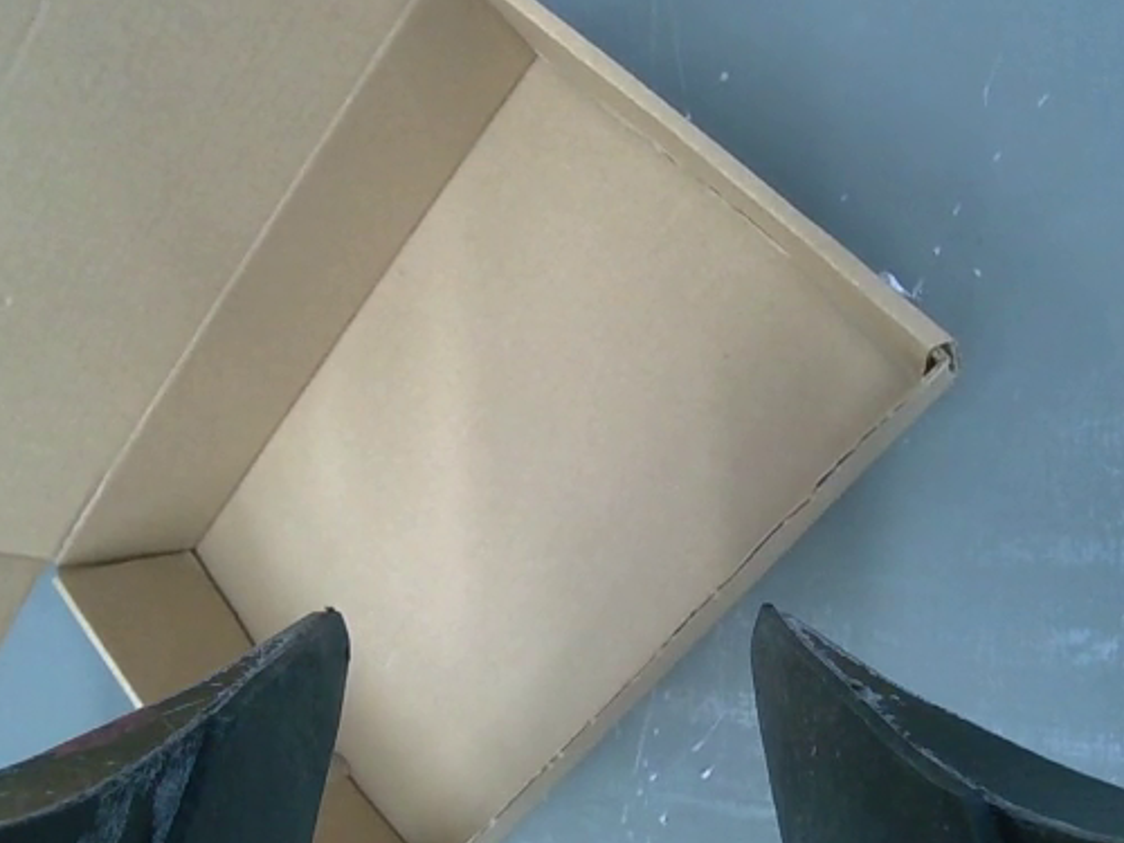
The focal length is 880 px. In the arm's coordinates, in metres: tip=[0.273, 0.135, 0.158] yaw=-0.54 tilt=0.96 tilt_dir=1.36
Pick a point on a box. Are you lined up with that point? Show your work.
Box: pixel (522, 385)
Where the gripper would land if it went straight down: (720, 589)
Error right in the image ≈ -0.079 m
Error up in the image ≈ 0.067 m
Image right, in the arm's axes = (cos(yaw), sin(yaw)) = (cos(-0.54), sin(-0.54)) = (0.858, -0.514)
Image up, in the arm's axes = (-sin(yaw), cos(yaw)) = (0.514, 0.858)
Move = error right · image right + error up · image up = -0.079 · (0.858, -0.514) + 0.067 · (0.514, 0.858) = (-0.033, 0.098) m
Target = tip + move = (0.273, 0.135) + (-0.033, 0.098) = (0.240, 0.233) m
Length of the move = √((-0.033)² + 0.098²) = 0.103 m
Lined up (within 0.02 m)? 0.103 ≥ 0.02, so no
